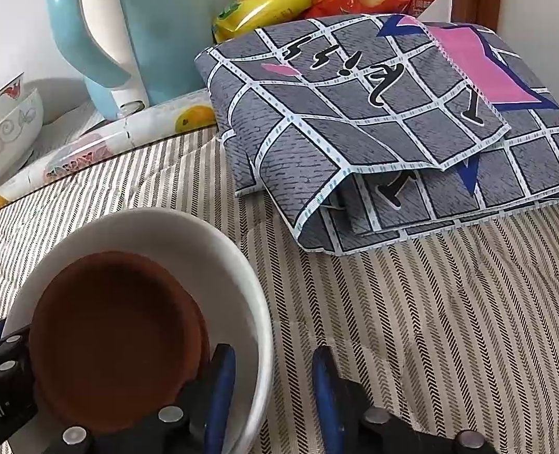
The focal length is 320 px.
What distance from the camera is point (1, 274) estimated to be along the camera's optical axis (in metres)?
0.206

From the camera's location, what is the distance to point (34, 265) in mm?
203

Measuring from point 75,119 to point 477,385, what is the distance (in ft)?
1.619

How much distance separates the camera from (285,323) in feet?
0.499

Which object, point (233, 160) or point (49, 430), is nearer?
point (49, 430)

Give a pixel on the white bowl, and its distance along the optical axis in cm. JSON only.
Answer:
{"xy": [251, 294], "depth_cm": 10.3}

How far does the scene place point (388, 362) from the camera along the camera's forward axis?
0.440ft

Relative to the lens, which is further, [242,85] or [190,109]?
[190,109]

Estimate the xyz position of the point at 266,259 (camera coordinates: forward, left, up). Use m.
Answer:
(0.176, 0.007, -0.018)

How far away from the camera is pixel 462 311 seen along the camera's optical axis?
5.59 inches

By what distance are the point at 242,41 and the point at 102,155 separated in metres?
0.156

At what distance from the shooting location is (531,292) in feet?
0.463

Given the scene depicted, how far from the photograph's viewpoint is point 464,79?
0.184 meters

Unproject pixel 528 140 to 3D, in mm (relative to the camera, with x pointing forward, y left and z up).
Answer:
(170, -175, 69)

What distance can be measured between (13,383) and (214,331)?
82 mm

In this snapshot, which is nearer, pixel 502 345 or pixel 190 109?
pixel 502 345

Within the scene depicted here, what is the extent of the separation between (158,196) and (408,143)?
172 mm

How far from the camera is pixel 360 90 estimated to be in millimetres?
195
